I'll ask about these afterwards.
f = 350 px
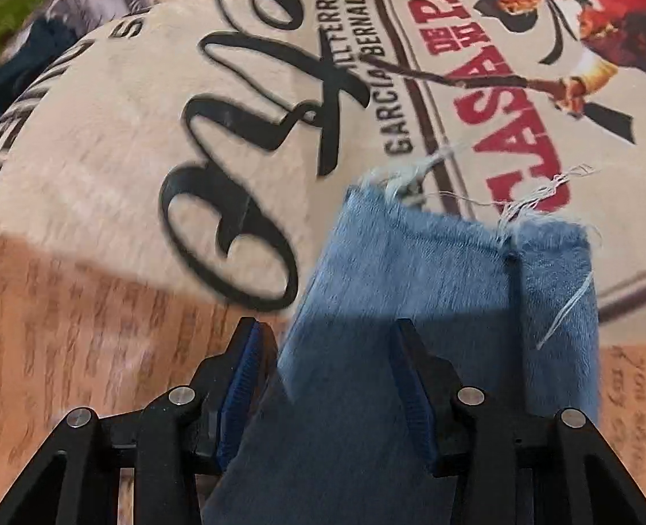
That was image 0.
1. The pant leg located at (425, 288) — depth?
around 4.8 inches
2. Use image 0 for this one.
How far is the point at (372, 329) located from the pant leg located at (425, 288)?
around 0.9 inches
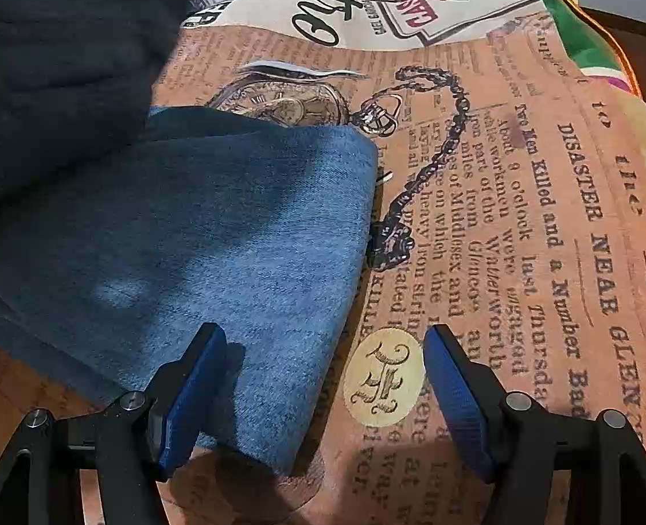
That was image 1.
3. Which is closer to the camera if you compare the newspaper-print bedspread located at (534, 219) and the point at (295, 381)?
the point at (295, 381)
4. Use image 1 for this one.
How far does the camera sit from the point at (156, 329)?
around 5.0 inches
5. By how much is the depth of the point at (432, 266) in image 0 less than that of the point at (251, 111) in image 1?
5.7 inches
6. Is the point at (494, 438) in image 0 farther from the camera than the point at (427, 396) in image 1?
no
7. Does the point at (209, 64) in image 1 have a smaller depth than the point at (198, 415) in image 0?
no
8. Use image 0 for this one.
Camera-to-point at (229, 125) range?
around 5.2 inches
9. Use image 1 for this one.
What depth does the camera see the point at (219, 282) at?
around 5.6 inches
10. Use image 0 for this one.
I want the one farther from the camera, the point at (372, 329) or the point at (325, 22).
the point at (325, 22)
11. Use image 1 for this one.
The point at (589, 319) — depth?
around 4.3 inches
